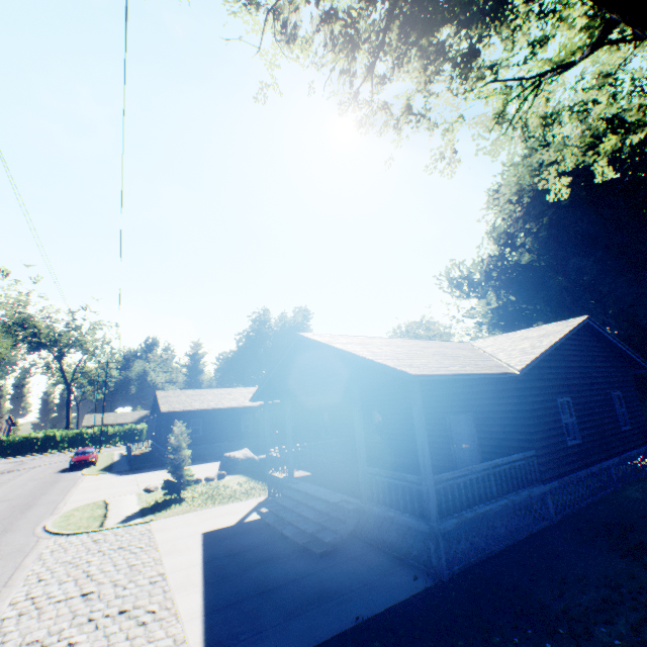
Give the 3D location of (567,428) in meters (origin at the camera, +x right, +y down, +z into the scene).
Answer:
(13.56, 5.81, 17.97)

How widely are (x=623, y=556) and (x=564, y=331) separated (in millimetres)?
7354

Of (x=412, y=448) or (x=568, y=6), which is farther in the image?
(x=412, y=448)

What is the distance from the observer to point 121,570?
8.72m

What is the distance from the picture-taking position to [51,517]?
14.4 m

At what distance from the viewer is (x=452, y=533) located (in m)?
7.72

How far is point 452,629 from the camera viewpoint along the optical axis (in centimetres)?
567

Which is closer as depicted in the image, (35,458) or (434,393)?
(434,393)

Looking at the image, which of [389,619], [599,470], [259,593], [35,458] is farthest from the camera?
[35,458]

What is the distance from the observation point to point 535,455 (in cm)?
1021

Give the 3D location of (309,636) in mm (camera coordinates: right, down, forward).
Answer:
(-243, 5569, 5758)

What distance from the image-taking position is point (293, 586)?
291 inches

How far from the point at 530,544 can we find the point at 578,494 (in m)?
4.07

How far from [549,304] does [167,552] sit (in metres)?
27.6

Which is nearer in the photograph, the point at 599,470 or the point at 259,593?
the point at 259,593

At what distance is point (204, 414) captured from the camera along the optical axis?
32.0 m

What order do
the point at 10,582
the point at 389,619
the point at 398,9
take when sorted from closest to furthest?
the point at 389,619 → the point at 398,9 → the point at 10,582

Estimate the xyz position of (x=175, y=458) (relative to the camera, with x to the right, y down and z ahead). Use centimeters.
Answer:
(-745, 679, 1628)

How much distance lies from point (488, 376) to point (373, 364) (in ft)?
10.8

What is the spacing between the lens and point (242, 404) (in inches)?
1304

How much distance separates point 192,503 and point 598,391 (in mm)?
18428

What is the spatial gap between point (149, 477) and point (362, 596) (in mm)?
20683

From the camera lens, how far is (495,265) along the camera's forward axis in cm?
2936
